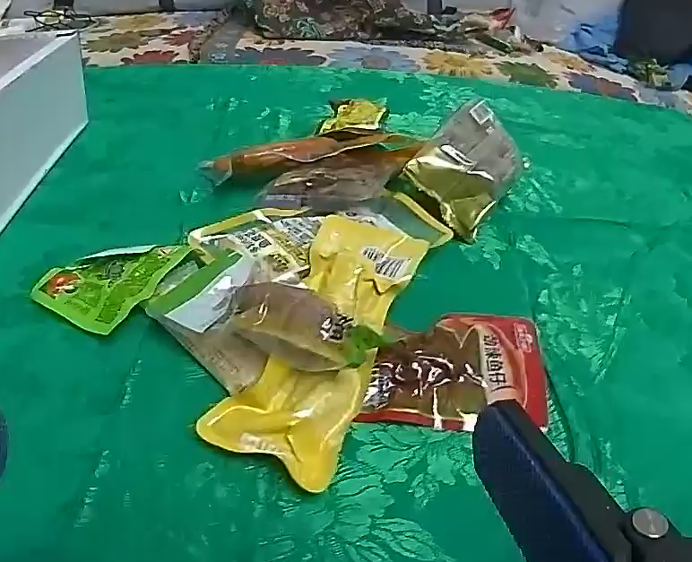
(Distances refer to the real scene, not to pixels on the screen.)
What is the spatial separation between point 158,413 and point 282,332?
73 millimetres

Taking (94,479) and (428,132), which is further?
(428,132)

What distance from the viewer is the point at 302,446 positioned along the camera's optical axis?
231 millimetres

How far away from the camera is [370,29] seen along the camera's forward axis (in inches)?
41.99

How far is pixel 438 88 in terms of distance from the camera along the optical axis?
660mm

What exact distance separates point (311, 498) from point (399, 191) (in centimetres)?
25.2

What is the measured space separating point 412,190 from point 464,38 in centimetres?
85.5

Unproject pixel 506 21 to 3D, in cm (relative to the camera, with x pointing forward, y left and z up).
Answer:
(120.7, -41.5, 61.5)

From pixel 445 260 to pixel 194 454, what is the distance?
0.212m

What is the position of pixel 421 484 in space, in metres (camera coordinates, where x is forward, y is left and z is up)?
(0.238, -0.037, -0.091)

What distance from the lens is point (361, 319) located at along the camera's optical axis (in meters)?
0.259

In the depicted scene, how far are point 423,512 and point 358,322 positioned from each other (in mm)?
92

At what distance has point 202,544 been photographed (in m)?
0.202

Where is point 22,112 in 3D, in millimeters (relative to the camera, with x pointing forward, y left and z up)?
(362, 248, 131)

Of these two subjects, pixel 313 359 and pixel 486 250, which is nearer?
pixel 313 359

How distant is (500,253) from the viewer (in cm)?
38.4

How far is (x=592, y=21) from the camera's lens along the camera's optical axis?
4.261 feet

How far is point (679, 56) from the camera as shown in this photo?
116.2 cm

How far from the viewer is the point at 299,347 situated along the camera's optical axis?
0.243 m

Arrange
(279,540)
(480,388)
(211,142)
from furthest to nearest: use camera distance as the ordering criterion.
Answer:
1. (211,142)
2. (480,388)
3. (279,540)

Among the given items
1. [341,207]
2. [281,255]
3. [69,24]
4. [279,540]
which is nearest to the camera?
[279,540]

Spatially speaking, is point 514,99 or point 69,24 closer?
point 514,99

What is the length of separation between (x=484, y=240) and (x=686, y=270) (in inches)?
7.22
